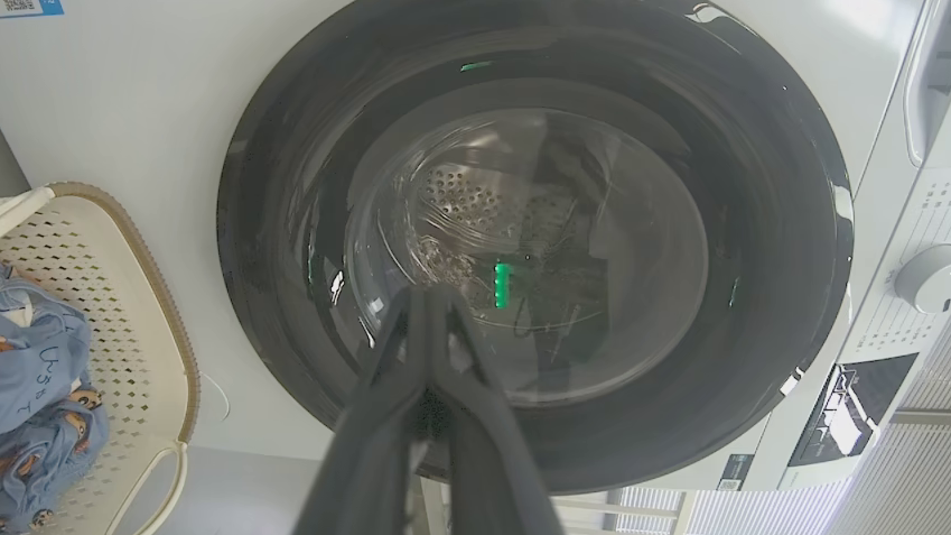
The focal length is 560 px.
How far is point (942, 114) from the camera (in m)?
0.35
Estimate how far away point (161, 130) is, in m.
0.42
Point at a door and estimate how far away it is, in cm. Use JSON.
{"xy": [288, 258], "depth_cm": 42.9}
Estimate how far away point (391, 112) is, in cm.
37.8
